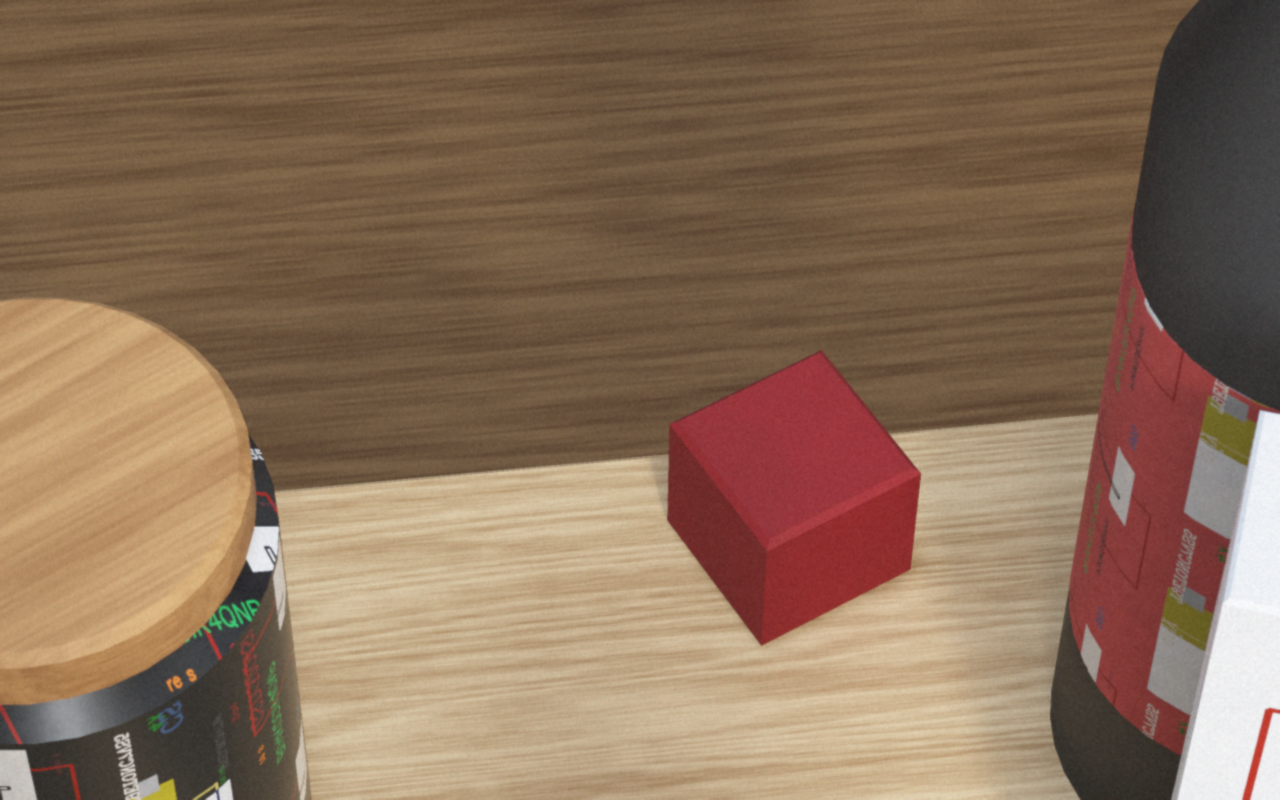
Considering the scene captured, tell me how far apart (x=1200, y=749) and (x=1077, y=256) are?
1122 mm

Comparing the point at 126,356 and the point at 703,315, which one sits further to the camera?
the point at 703,315

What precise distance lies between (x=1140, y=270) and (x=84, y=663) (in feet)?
0.621

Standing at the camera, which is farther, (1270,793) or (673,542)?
(673,542)

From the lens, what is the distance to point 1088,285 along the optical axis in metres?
1.698

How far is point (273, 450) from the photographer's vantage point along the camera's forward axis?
1.640m

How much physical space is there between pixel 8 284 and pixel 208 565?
107.5 cm

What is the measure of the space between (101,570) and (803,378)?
0.189 meters

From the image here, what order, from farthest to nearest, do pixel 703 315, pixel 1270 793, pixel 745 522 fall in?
pixel 703 315
pixel 745 522
pixel 1270 793

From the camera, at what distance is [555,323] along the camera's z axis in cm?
168.3

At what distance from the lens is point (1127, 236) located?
1.715m

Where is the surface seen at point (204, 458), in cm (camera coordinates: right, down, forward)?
(-7.5, 1.0, 65.4)

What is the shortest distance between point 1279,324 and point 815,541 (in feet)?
0.545

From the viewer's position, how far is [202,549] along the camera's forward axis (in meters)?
0.643

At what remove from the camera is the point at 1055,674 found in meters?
0.767

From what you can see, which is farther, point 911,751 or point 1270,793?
point 911,751

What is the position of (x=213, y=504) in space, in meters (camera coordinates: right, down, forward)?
(-0.072, 0.018, 0.649)

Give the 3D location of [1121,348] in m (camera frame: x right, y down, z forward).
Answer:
(0.084, -0.009, 0.668)

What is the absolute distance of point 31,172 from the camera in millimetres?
1733

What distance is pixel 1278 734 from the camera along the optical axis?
0.589m

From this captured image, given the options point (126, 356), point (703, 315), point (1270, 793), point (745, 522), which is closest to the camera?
point (1270, 793)

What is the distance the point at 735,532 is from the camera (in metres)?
0.767

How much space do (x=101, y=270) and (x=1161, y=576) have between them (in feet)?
3.508
